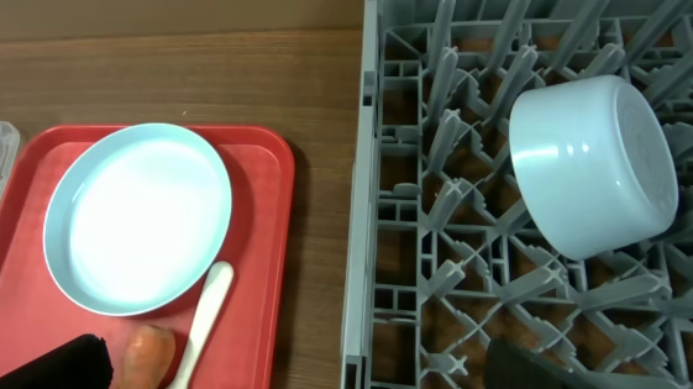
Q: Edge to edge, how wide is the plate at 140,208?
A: Around 7.2 in.
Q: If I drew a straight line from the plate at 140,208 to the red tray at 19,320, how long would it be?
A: Around 6.0 in.
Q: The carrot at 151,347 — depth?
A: Around 11.9 in.
